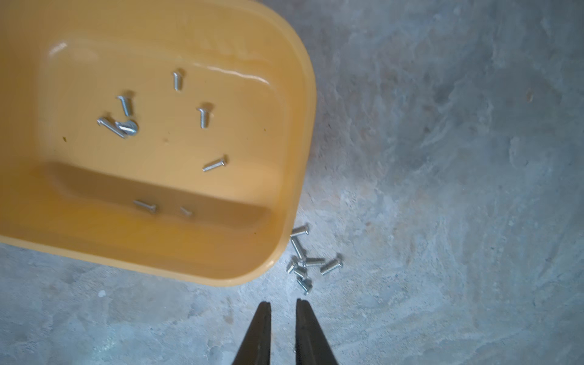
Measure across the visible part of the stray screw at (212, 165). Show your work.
True span ≈ 2.3 cm
Edges: (203, 170), (225, 160)
Span in the image = √((225 − 203)² + (170 − 160)²) = 24 px
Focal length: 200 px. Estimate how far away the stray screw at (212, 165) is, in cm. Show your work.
Depth = focal length × true span / span in the image = 200 × 2.3 / 24 = 19.2 cm
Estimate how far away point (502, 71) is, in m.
0.177
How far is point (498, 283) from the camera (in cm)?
20.8
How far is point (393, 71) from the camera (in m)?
0.179
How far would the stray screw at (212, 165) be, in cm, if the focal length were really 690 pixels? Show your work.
Depth = focal length × true span / span in the image = 690 × 2.3 / 24 = 66.1 cm
